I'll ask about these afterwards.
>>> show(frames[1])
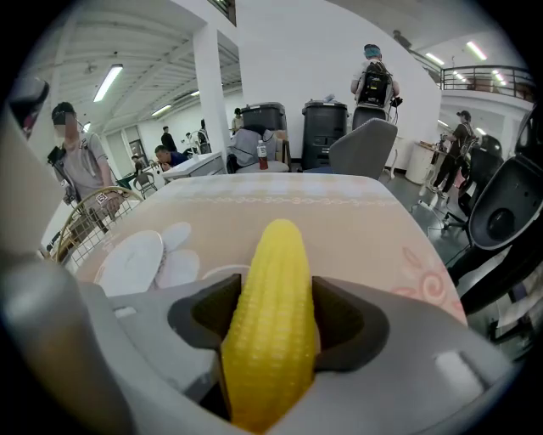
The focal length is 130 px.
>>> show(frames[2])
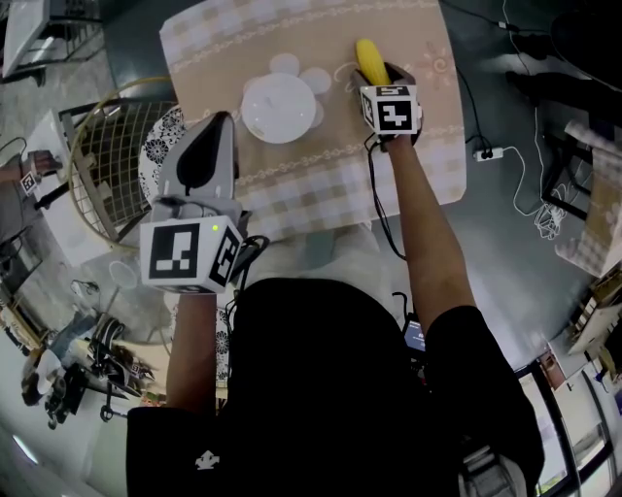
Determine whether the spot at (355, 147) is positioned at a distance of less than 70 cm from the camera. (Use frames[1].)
yes
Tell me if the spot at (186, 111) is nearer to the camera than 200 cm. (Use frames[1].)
no
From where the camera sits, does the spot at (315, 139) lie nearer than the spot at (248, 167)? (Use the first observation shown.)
no
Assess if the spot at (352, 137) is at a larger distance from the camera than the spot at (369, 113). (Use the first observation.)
no
